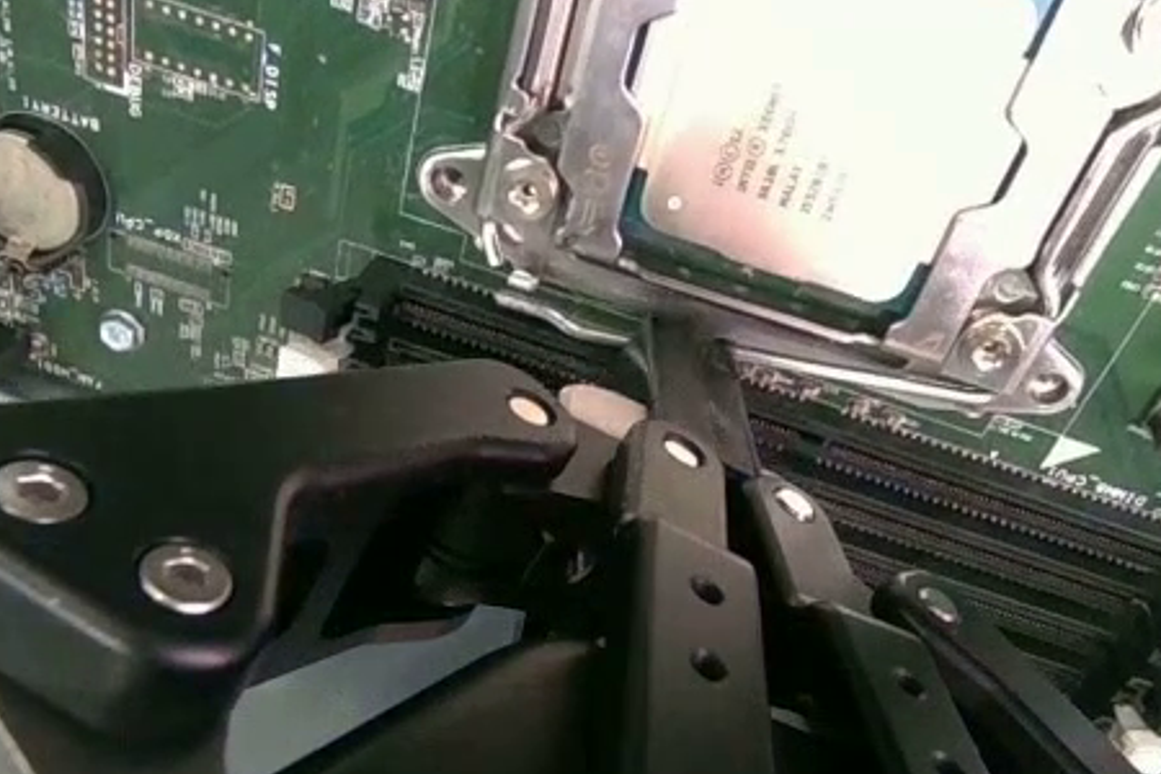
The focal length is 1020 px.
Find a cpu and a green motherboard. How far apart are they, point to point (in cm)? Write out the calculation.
Cpu: pixel (839, 94), depth ≈ 12.9 cm
Green motherboard: pixel (192, 6), depth ≈ 14.6 cm
Difference in the image plane ≈ 9.1 cm
Depth difference = 14.6 − 12.9 = 1.7 cm
Straight-line distance = √(difference in the image plane² + depth difference²) = √(9.1² + 1.7²) = 9.3 cm
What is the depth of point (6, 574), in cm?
6.4
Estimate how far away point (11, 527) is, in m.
0.07
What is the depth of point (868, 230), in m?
0.14
